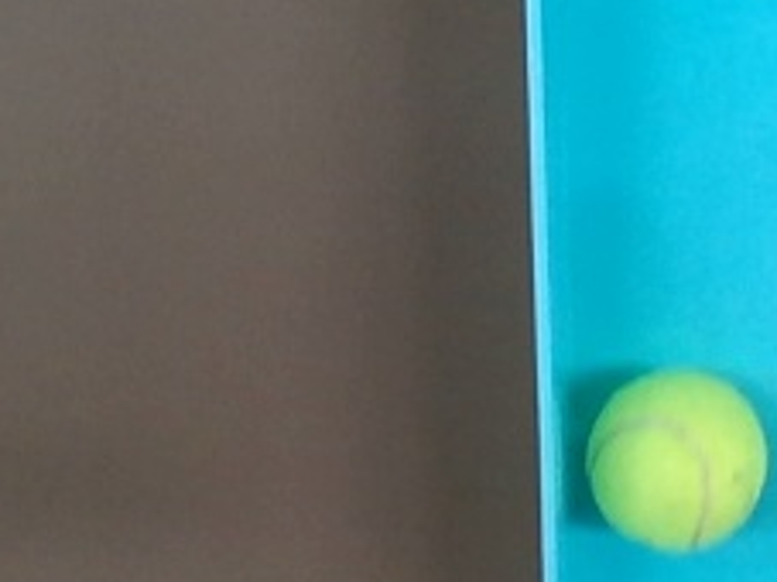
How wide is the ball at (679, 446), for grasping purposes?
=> 6.2 cm
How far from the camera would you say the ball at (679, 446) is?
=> About 45.1 cm.
